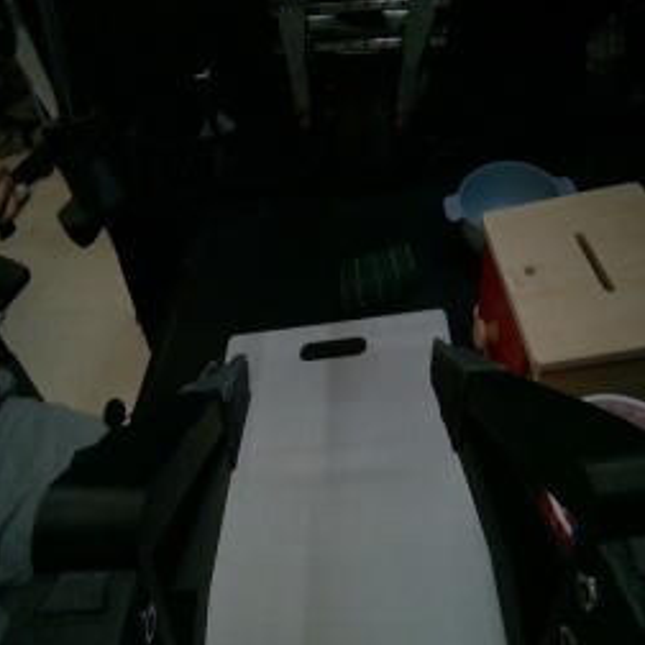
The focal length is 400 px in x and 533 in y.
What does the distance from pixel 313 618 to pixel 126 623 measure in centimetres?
26.9

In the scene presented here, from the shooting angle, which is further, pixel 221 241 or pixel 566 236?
pixel 221 241

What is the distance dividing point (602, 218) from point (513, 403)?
1.076 ft

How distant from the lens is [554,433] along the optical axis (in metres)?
0.083

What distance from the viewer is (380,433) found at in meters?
0.381

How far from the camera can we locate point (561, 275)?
318 millimetres

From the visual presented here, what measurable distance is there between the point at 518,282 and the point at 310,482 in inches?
8.59

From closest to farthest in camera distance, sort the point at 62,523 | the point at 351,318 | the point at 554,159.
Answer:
the point at 62,523 → the point at 351,318 → the point at 554,159

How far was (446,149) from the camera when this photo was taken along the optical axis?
2.120ft

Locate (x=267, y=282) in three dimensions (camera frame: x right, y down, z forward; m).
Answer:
(-0.076, -0.041, 0.553)

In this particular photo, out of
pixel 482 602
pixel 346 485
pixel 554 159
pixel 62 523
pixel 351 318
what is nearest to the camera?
pixel 62 523

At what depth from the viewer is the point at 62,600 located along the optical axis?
6.7 centimetres

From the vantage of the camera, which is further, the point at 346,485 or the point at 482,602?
the point at 346,485

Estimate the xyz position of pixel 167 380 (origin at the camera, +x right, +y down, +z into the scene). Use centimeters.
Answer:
(-18.5, 5.1, 47.8)

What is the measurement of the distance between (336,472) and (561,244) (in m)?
0.244

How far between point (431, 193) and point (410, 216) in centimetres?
5.5

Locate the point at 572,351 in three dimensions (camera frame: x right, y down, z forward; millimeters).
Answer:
(172, 15, 276)

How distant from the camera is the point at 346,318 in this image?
480 mm

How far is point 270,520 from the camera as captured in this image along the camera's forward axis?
1.147 ft

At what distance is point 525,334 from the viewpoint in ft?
0.960

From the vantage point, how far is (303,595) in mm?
309

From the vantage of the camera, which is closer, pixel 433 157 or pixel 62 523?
pixel 62 523

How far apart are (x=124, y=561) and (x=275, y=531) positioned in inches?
11.53
